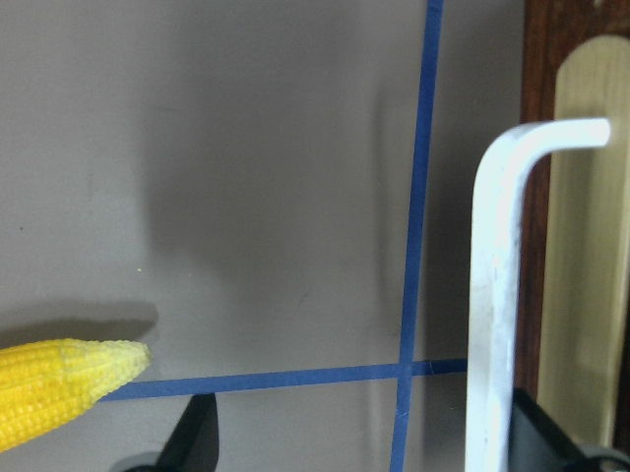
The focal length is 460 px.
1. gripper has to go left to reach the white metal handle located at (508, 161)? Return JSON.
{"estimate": false}
